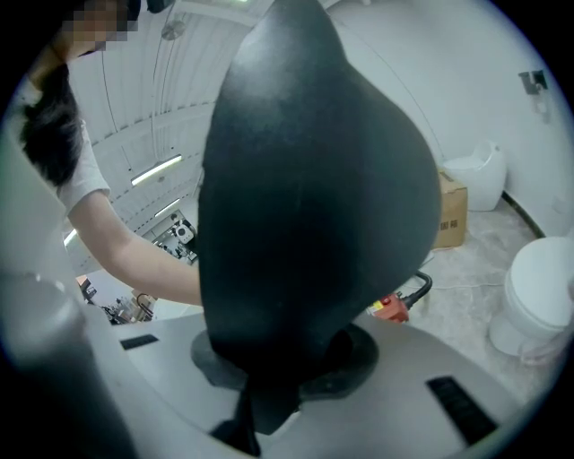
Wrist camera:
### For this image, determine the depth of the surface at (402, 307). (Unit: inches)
14.3

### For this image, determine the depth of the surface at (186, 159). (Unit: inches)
112.6

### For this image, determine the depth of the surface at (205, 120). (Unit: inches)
84.2

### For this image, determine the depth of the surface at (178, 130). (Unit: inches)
72.5

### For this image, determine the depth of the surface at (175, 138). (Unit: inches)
77.1

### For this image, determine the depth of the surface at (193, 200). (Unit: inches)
204.4

